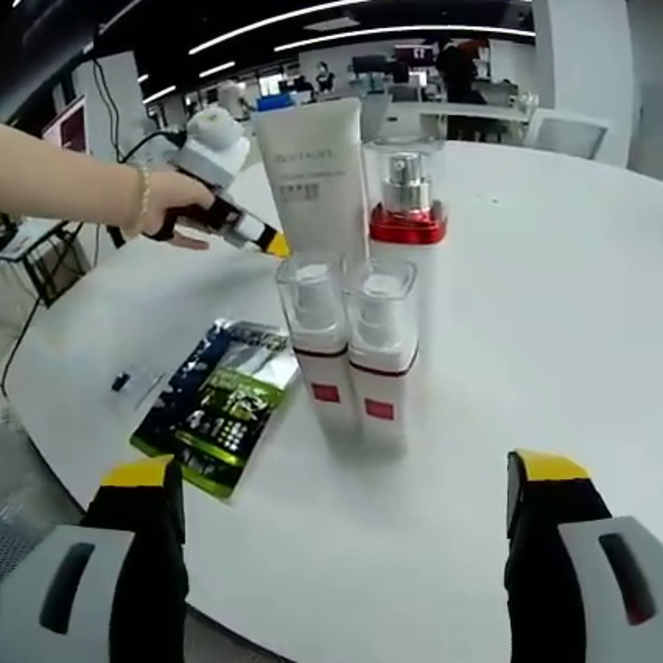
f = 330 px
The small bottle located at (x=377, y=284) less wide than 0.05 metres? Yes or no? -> yes
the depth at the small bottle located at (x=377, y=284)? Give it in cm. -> 12.9 centimetres
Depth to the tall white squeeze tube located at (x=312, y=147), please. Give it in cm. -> 15.2 centimetres
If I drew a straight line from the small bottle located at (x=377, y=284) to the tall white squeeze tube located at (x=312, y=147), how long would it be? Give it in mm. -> 82 millimetres
